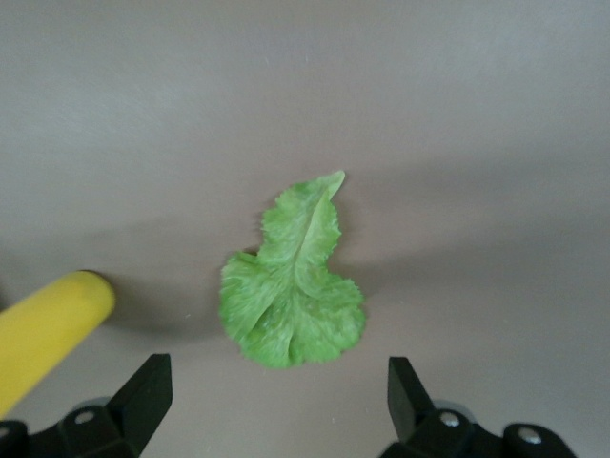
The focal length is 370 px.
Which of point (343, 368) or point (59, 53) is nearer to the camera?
point (59, 53)

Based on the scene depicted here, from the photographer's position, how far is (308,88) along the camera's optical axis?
265mm

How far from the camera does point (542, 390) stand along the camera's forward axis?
0.33 metres

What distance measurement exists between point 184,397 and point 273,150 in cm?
23.3

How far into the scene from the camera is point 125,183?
0.919 feet

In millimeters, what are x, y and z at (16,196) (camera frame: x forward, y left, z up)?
(282, 224, 27)

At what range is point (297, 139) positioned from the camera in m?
0.27

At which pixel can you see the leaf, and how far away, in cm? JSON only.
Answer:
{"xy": [291, 291], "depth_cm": 29.1}

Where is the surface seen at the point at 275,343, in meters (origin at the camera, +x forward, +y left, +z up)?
(0.304, 0.026, -0.092)

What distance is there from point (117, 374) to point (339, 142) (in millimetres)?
276

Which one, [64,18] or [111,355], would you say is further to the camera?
[111,355]

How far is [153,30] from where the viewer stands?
25.3cm

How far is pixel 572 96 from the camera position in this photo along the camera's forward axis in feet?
0.88

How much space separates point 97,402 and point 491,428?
364mm

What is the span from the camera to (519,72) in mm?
264

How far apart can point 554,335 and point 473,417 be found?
0.344 ft

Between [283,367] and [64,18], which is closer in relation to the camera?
[64,18]

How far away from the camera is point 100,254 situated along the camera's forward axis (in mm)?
294
